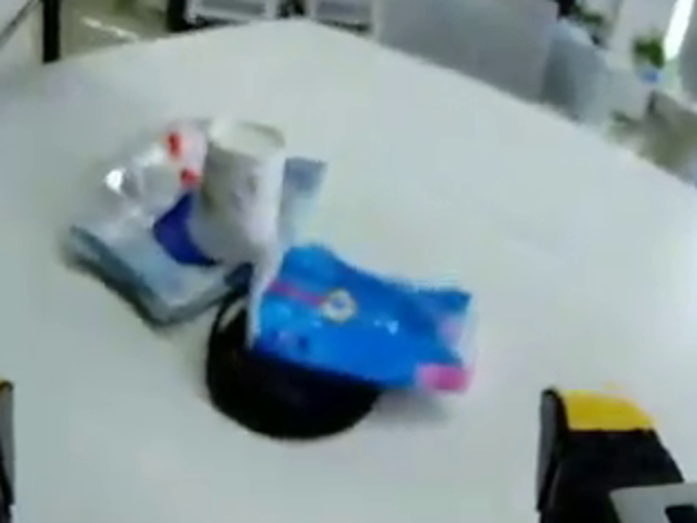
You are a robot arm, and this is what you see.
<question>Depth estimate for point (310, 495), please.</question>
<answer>Approx. 0.223 m.</answer>
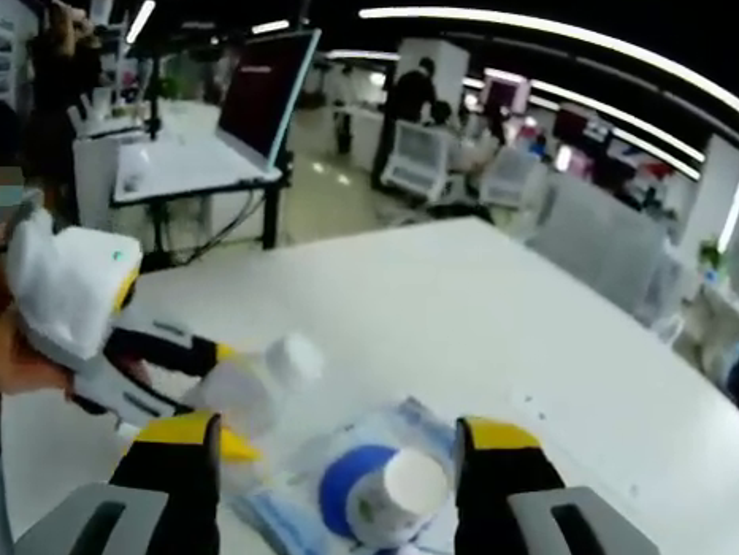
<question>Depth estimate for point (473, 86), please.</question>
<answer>Approx. 5.022 m.</answer>
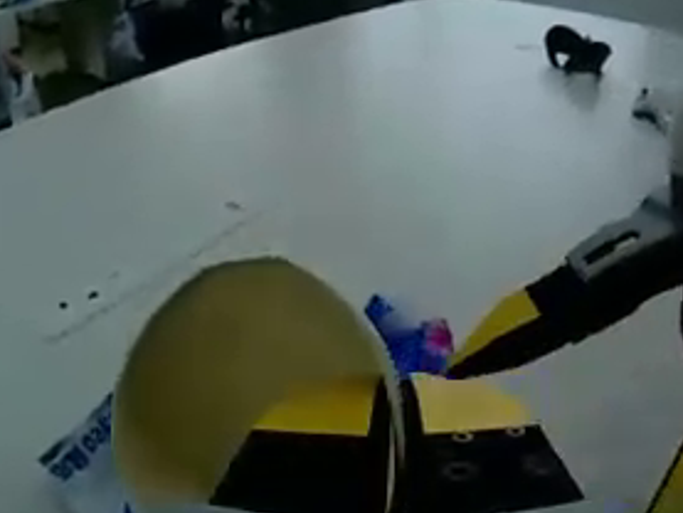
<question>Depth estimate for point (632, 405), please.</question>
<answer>Approx. 0.343 m.</answer>
